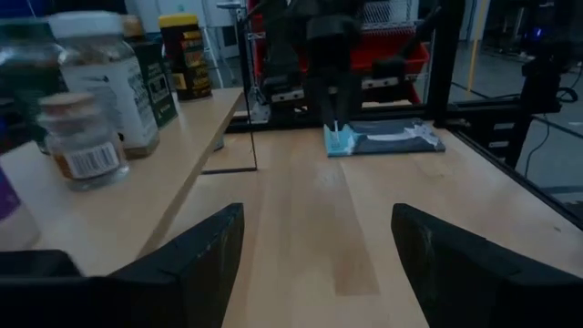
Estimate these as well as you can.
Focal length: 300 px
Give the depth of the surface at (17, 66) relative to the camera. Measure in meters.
Roughly 0.230 meters.
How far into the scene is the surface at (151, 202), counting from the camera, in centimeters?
Roughly 18.0 centimeters.
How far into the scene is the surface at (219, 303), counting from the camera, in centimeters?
Roughly 8.1 centimeters.
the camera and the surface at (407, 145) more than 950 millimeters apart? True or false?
False.
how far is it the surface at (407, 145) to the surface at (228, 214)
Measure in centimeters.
Roughly 52.6 centimeters.
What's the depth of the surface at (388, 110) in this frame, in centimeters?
Roughly 71.3 centimeters.
